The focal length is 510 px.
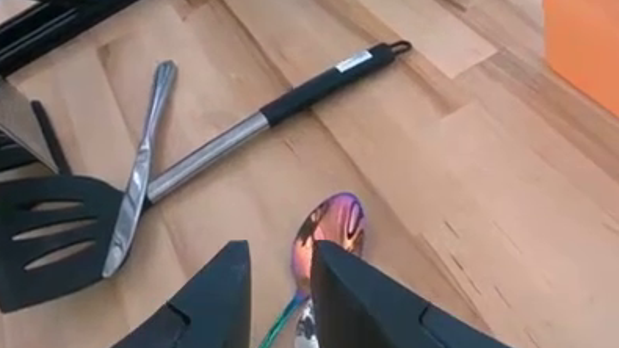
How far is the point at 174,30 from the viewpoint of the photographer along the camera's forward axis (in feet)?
1.616

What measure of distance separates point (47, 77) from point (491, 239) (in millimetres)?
444

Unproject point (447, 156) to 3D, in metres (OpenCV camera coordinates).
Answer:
(0.088, -0.012, 0.348)

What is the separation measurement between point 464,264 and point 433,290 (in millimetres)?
24

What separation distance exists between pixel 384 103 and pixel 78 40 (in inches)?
13.74

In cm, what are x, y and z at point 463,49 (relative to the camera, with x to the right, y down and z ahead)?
(11.2, -9.3, 39.7)

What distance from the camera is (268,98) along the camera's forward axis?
41.2cm

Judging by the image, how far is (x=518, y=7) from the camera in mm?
409

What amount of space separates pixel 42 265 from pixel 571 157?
13.55 inches

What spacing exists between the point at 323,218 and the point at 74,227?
198mm

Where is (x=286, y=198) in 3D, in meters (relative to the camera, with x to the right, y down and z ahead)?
(-0.017, 0.017, 0.353)

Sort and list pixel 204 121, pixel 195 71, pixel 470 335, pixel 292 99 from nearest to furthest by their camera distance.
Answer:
pixel 470 335
pixel 292 99
pixel 204 121
pixel 195 71

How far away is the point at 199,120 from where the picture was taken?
41.5cm

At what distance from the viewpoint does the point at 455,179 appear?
337mm

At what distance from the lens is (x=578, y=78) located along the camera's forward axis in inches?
13.73

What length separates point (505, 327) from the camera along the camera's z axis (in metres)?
0.282

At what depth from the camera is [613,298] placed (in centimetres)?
28.0

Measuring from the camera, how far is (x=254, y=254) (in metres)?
0.334

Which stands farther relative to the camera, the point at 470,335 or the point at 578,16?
the point at 578,16

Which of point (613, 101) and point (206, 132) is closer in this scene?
point (613, 101)

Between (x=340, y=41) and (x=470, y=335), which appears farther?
(x=340, y=41)

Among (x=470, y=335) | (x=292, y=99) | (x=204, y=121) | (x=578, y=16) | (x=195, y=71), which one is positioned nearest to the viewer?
(x=470, y=335)

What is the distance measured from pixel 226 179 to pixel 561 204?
21.5 cm
